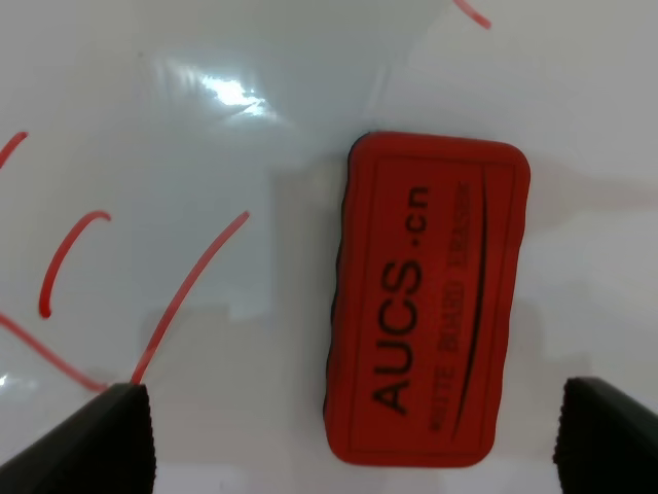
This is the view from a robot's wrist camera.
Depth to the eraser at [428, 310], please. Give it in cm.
20.1cm
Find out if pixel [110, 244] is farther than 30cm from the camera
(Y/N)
N
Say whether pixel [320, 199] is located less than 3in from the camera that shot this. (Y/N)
N
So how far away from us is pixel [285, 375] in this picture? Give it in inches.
8.7in
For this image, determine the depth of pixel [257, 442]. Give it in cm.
22.3cm
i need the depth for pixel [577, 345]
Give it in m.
0.228m
